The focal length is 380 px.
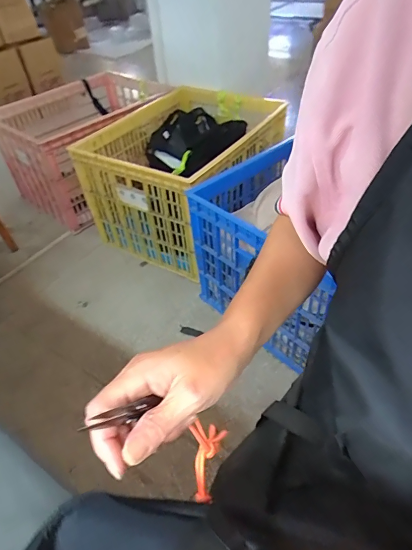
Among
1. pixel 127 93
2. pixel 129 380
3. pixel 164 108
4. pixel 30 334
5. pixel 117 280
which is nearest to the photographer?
pixel 129 380

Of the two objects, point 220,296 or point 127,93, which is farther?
point 127,93

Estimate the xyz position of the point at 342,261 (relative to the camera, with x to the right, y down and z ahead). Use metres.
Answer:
(0.085, -0.009, 0.236)

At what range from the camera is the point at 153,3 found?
73.21 inches

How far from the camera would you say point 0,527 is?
32.5 cm

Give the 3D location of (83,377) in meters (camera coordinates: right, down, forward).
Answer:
(-0.469, 0.391, 1.460)

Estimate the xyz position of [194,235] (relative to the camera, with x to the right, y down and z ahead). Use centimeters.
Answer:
(-4.2, -14.6, 140.1)

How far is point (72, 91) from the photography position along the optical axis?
7.489 ft

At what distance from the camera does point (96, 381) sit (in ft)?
4.78

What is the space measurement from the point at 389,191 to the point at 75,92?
8.289 feet

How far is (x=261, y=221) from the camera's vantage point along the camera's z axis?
3.780 feet

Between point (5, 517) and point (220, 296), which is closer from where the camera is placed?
point (5, 517)

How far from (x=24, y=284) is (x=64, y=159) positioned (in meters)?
0.68

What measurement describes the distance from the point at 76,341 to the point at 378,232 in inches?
60.84

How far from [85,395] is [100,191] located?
3.026 feet

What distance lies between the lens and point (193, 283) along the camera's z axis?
174.3 cm

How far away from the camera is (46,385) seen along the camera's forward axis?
4.629 feet

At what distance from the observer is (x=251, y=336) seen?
0.947 feet

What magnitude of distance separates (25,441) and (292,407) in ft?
3.76

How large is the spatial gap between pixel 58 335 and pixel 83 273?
352 millimetres

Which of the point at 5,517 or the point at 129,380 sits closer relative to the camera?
the point at 129,380

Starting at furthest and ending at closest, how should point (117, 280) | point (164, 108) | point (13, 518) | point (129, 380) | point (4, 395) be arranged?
1. point (164, 108)
2. point (117, 280)
3. point (4, 395)
4. point (13, 518)
5. point (129, 380)

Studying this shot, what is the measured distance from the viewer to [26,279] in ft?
6.26
